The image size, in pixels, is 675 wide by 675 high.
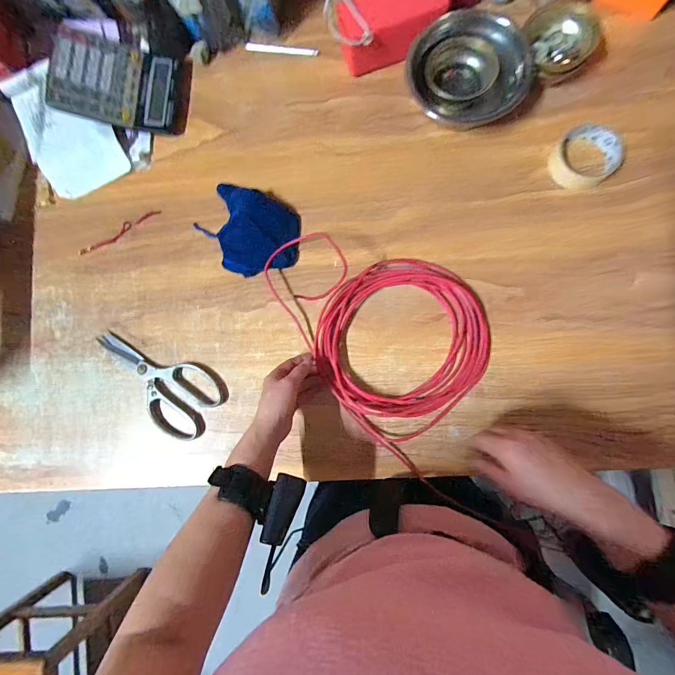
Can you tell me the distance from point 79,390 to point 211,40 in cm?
60.8

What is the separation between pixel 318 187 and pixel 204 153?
19.8cm

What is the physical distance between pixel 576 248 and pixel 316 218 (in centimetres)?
38.9

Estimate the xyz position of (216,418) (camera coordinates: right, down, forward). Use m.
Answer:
(-0.182, 0.121, 0.512)

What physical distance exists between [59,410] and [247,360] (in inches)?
12.59

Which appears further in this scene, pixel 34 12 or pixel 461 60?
pixel 34 12

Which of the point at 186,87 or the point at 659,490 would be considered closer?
the point at 186,87

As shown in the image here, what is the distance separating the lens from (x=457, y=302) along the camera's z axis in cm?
49.5

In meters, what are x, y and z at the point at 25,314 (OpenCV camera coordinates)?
(-0.528, -0.038, 0.577)

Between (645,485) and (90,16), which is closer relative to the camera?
(90,16)

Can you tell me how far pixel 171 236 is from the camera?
0.553 meters

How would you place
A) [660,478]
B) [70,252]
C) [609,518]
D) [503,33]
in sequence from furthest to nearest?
[660,478]
[70,252]
[503,33]
[609,518]

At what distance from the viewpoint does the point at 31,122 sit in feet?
1.829

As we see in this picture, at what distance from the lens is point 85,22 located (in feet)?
1.831

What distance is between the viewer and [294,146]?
0.564 meters

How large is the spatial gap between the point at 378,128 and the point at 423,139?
2.86 inches

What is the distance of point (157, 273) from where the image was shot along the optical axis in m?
0.554

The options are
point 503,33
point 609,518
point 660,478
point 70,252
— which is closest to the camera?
point 609,518

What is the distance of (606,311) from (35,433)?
0.887 m

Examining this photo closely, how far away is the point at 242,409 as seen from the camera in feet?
1.678

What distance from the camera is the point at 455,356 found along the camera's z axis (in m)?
0.493

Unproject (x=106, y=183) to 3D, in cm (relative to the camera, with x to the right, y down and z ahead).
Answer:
(-38.1, -25.4, 56.4)

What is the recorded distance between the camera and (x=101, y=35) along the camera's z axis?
56.0 cm
